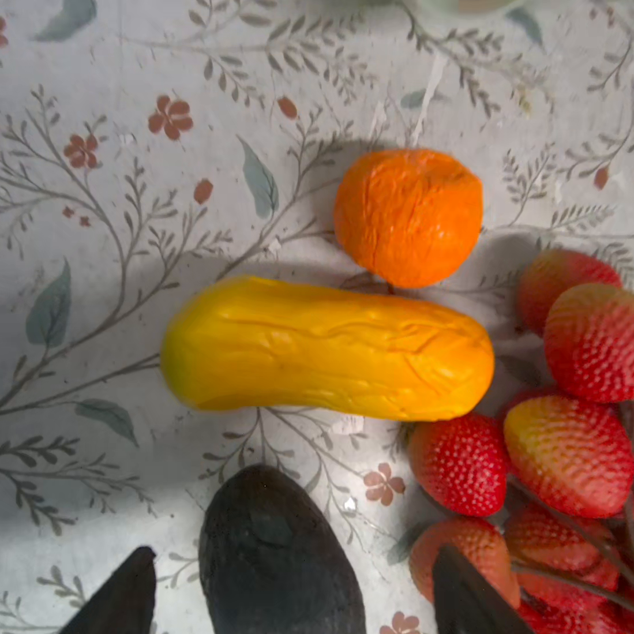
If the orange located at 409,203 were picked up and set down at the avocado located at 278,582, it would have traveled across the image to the left.
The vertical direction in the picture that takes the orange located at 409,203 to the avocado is down.
